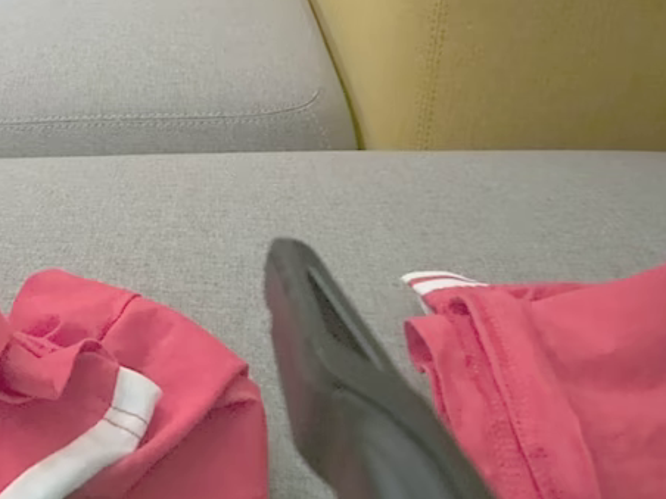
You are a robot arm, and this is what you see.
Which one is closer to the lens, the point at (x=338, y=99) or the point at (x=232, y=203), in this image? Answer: The point at (x=232, y=203).
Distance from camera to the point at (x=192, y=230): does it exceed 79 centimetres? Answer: No.
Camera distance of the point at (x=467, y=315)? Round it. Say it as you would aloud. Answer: Twenty-nine centimetres.
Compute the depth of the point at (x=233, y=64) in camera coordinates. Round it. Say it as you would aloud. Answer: Sixty-nine centimetres.
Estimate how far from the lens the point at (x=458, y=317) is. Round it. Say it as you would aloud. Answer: Twenty-nine centimetres.
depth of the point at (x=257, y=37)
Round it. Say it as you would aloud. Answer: Seventy-five centimetres.
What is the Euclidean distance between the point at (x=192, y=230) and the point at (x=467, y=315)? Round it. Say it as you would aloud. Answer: Sixteen centimetres.
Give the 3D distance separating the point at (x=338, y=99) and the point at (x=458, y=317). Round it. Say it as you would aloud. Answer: Forty-five centimetres.
